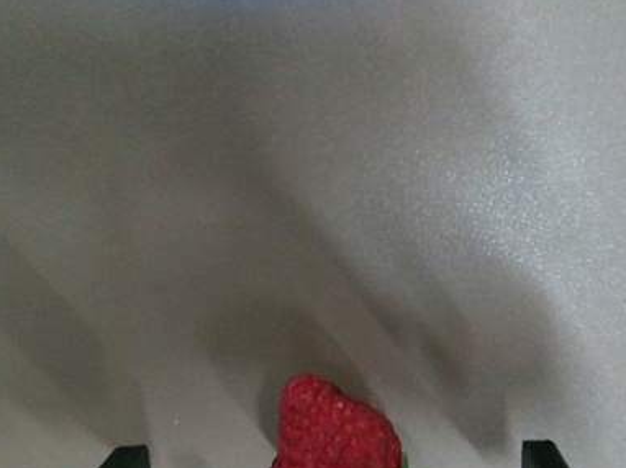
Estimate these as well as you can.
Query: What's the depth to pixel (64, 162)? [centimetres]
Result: 15.0 cm
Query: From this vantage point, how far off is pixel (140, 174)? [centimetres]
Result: 14.9 cm
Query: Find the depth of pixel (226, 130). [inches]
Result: 5.7 in
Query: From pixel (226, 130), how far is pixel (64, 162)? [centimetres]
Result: 3.8 cm
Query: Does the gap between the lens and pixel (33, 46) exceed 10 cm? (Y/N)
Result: Y
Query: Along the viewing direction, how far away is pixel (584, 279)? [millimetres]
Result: 144 mm
